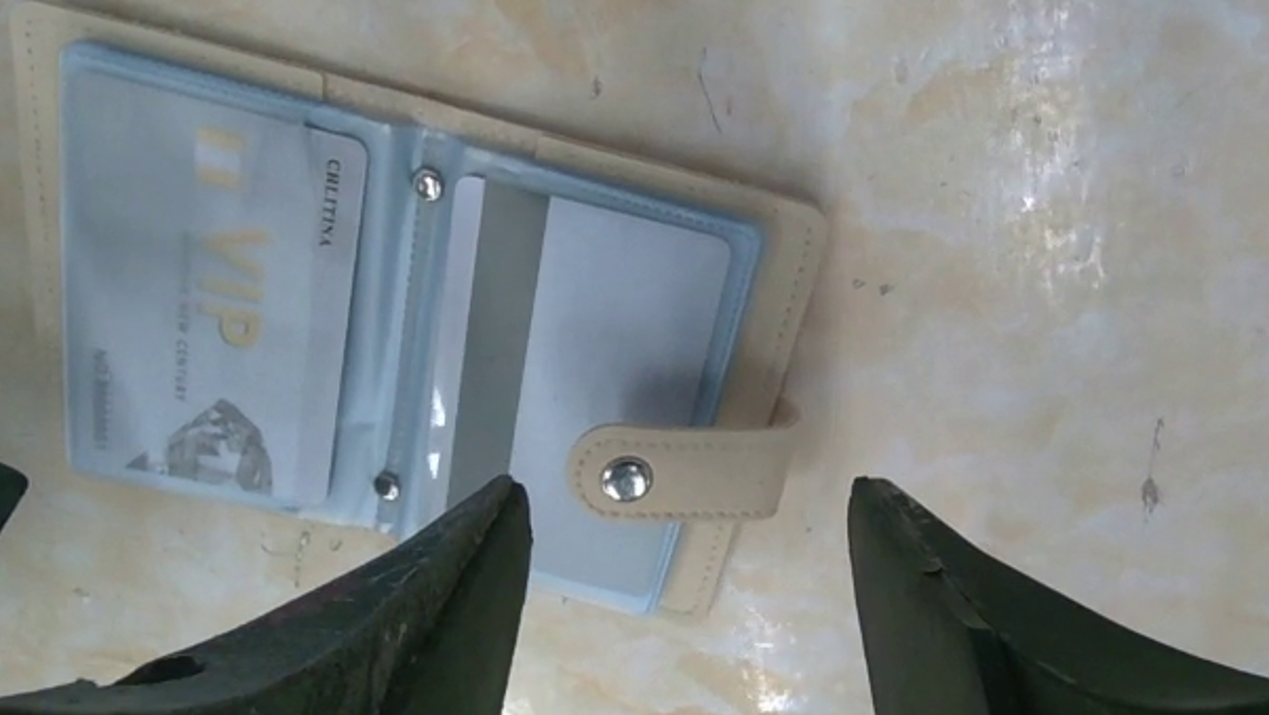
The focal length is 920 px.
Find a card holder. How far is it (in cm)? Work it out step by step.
Pixel: (391, 298)
Endpoints: (31, 227), (792, 421)
Apparent span = √((792 − 31)² + (421 − 227)²) = 785 px
True span ≈ 16.6 cm
Depth = focal length × true span / apparent span = 920 × 16.6 / 785 = 19.5 cm
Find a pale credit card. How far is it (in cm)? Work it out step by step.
Pixel: (211, 201)
Endpoints: (65, 272), (348, 306)
Apparent span = √((348 − 65)² + (306 − 272)²) = 285 px
True span ≈ 5.7 cm
Depth = focal length × true span / apparent span = 920 × 5.7 / 285 = 18.4 cm
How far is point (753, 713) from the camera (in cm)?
23.1
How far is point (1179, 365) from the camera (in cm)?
18.6
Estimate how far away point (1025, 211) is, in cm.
17.7
